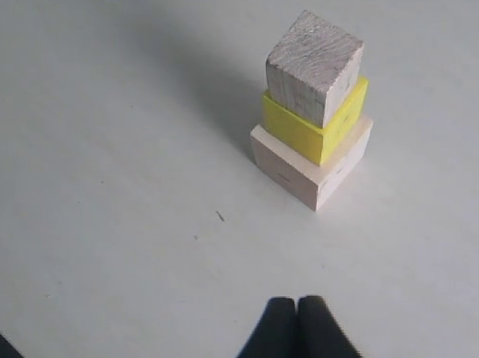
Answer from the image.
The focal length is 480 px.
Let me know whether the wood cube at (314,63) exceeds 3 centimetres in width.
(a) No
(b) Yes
b
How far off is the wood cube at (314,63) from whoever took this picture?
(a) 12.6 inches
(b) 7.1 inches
a
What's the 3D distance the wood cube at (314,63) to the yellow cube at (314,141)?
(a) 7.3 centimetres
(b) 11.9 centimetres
a
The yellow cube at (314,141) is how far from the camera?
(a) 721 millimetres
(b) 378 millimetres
b
